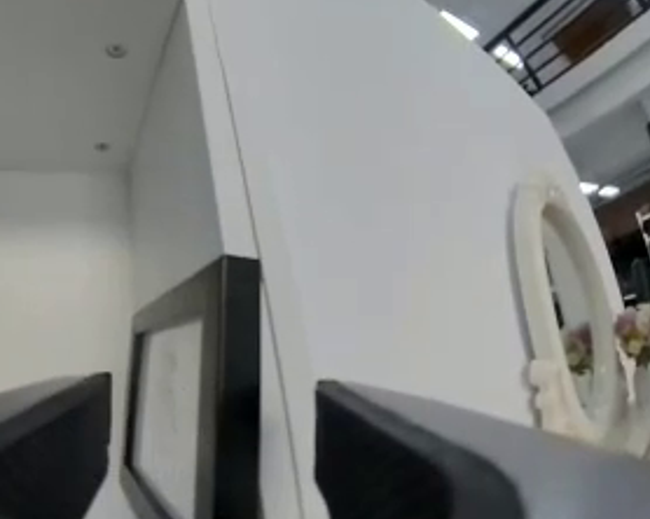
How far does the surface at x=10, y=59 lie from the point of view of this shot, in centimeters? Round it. 15 cm
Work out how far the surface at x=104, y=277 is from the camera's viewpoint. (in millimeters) 313 mm
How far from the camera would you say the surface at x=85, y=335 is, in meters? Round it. 0.29 m
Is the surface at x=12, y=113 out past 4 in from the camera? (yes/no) Yes
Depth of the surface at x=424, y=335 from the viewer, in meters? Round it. 0.58 m
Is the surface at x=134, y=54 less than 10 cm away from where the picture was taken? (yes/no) No
